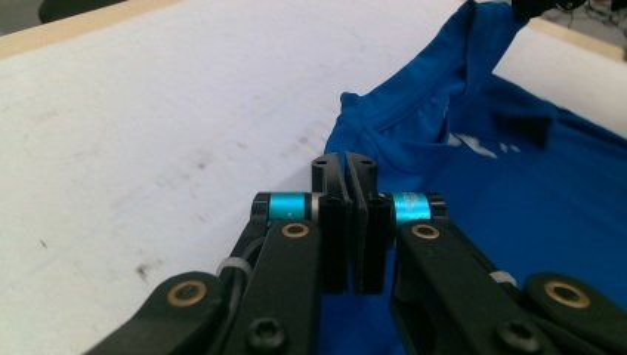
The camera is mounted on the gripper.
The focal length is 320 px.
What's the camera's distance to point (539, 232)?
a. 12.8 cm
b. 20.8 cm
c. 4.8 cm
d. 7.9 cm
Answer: b. 20.8 cm
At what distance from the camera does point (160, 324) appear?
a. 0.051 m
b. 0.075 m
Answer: a. 0.051 m
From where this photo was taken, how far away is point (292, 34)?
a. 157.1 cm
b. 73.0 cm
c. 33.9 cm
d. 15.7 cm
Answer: c. 33.9 cm
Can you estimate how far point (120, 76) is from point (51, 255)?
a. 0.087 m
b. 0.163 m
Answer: b. 0.163 m
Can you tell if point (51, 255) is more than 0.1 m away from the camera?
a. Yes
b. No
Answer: a. Yes
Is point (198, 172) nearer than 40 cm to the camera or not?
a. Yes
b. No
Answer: a. Yes
